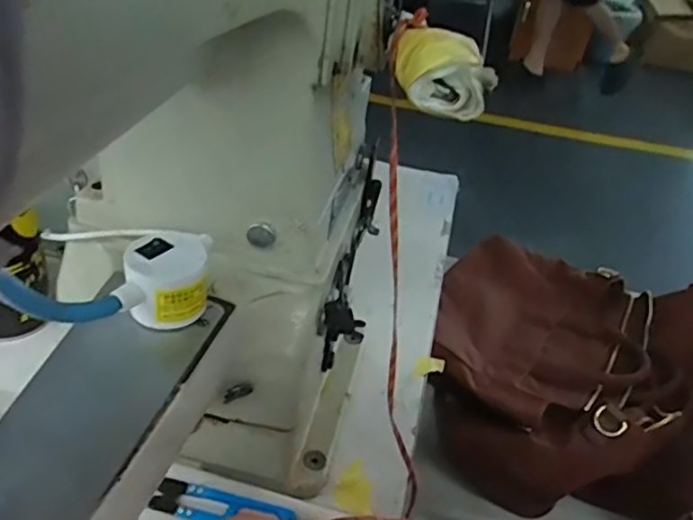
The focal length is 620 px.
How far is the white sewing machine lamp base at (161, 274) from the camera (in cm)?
29.1
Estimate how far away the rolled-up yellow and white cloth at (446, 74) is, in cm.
27.0
